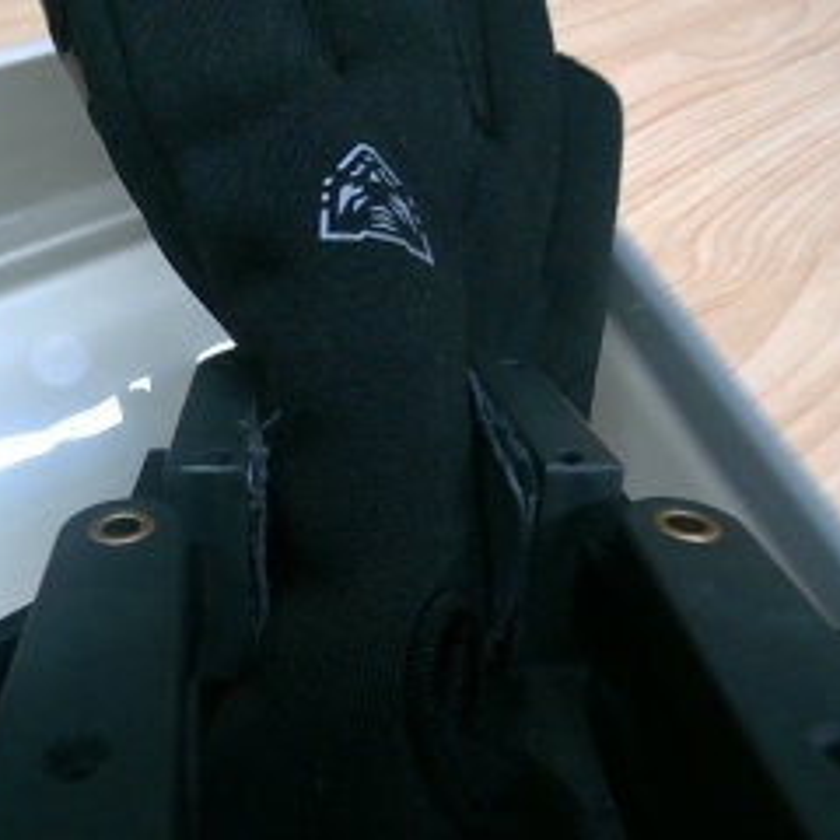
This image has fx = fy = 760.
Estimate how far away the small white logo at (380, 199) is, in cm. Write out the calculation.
Real size ≈ 1.3 cm
Edge pixels: (318, 186), (418, 208)
Size in pixels = √((418 − 318)² + (208 − 186)²) = 102 px
Distance = focal length × real size ÷ size in pixels = 760 × 1.3 ÷ 102 = 9.7 cm
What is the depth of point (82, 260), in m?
0.223
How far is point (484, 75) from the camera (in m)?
0.118
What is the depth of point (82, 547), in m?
0.072
